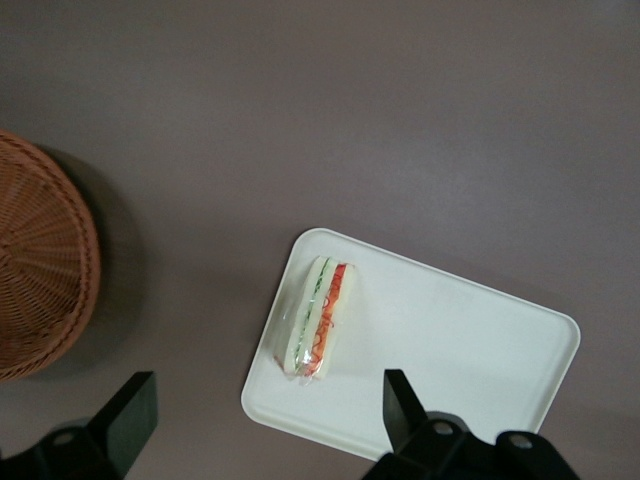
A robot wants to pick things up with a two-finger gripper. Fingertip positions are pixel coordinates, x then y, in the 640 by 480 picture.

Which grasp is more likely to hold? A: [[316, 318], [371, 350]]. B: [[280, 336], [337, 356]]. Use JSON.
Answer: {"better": "B", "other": "slips"}

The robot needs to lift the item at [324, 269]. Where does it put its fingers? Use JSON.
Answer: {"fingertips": [[281, 327], [343, 347]]}

